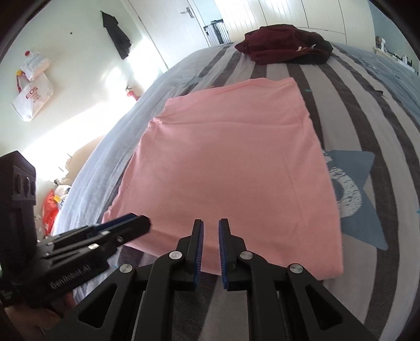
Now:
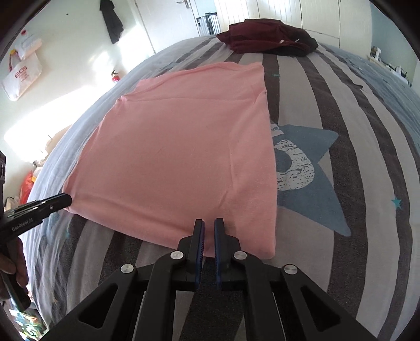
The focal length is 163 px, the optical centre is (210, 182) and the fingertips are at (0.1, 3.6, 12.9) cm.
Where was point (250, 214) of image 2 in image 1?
[321, 242]
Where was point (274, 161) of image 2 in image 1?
[332, 191]
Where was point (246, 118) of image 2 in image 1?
[300, 147]
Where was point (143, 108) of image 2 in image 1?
[182, 132]
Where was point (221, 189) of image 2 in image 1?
[291, 220]
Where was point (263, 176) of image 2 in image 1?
[327, 207]
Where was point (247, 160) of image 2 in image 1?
[311, 191]
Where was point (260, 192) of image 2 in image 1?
[326, 221]
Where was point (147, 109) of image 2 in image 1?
[188, 133]
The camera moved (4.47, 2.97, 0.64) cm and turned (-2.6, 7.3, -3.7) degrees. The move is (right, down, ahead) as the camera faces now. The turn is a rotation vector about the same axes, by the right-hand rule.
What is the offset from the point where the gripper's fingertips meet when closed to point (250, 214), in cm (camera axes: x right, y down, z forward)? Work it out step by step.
Match in image 1: (321, 242)
Lens distortion: too large to triangulate
Estimated depth ≈ 11.5 cm
Right of the camera = (x - centre x) * depth / focal length = (250 - 210) * 11.5 / 163 = 2.8 cm
Down from the camera = (y - centre y) * depth / focal length = (214 - 182) * 11.5 / 163 = 2.3 cm
From the fingertips = (right, down, depth) - fingertips = (2.8, 2.3, 11.5) - (0.1, 3.6, 12.9) = (2.7, -1.3, -1.4) cm
If I closed now, would that point be between the fingertips? maybe
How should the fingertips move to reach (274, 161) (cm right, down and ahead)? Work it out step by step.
Match in image 1: (332, 191)
Lens distortion: too large to triangulate
Estimated depth ≈ 13.0 cm
Right of the camera ≈ 5.4 cm
Down from the camera ≈ -1.8 cm
From the fingertips = (right, down, depth) - fingertips = (5.4, -1.8, 13.0) - (0.1, 3.6, 12.9) = (5.3, -5.4, 0.1) cm
If I closed now, would that point be between the fingertips? no
